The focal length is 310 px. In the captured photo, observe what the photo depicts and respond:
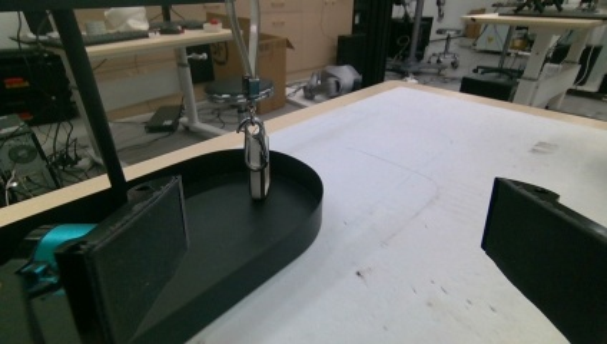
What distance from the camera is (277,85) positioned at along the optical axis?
2.43 meters

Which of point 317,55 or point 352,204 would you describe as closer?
point 352,204

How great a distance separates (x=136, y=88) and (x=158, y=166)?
4.997 ft

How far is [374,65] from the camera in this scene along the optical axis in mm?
1451

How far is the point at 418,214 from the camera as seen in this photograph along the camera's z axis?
291 mm

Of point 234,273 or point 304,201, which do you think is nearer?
point 234,273

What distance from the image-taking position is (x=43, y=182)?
1345 millimetres

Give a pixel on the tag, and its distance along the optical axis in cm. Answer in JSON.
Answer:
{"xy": [256, 168], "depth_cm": 28.9}

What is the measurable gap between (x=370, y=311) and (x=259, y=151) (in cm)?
15.8

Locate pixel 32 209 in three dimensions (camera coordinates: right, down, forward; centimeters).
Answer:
(-26.7, 3.7, 30.3)

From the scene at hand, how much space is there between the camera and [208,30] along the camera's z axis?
1596 millimetres

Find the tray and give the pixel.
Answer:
[304,215]

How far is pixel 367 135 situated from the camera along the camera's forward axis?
448mm

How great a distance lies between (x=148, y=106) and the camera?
2.40 metres

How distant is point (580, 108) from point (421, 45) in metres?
1.94

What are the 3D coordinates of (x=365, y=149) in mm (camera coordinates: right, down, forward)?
(81, -29, 408)

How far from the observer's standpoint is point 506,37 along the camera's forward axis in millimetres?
3803

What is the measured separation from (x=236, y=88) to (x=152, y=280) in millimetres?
1354
